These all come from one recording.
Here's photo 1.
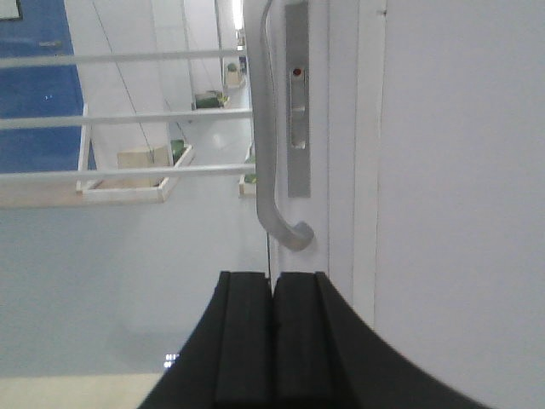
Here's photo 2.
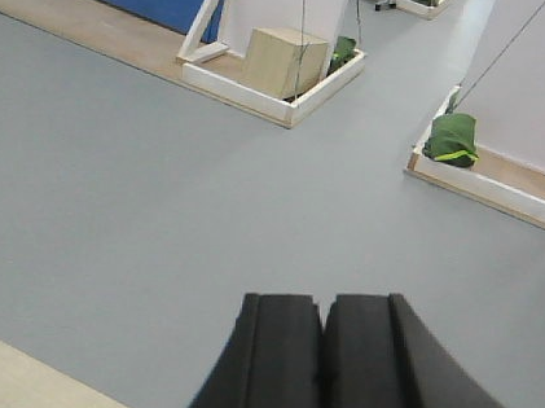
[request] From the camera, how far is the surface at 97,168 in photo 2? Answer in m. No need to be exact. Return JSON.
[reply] {"result_m": 2.02}
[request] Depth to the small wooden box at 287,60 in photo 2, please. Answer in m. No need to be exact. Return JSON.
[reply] {"result_m": 2.58}
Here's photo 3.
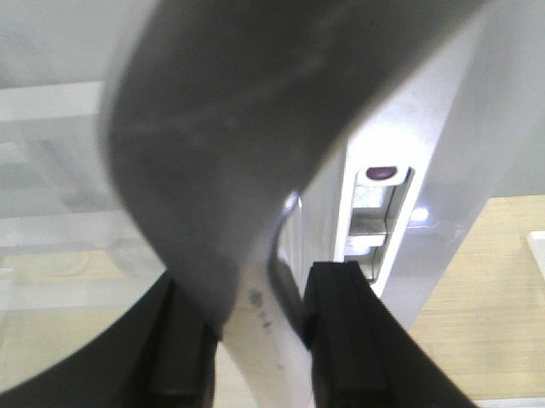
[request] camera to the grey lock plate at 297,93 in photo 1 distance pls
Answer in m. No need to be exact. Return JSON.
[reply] {"result_m": 0.48}
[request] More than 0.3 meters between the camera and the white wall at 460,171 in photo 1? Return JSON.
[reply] {"result": true}
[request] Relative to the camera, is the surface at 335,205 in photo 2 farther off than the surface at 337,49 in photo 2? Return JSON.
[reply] {"result": false}
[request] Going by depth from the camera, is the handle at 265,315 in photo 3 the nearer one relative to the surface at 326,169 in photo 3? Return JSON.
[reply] {"result": true}
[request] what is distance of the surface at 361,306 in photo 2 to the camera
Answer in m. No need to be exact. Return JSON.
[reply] {"result_m": 0.11}
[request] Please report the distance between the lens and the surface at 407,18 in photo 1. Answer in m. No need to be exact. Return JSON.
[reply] {"result_m": 0.45}
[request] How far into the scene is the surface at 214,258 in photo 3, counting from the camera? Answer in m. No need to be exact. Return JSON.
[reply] {"result_m": 0.08}
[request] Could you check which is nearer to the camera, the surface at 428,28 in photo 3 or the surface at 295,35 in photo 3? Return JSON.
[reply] {"result": "surface at 295,35 in photo 3"}
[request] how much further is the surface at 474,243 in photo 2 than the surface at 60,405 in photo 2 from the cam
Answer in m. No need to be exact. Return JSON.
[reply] {"result_m": 0.90}
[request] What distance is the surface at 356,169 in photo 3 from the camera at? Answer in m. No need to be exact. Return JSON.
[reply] {"result_m": 0.15}
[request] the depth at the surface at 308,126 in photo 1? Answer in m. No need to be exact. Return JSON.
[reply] {"result_m": 0.49}
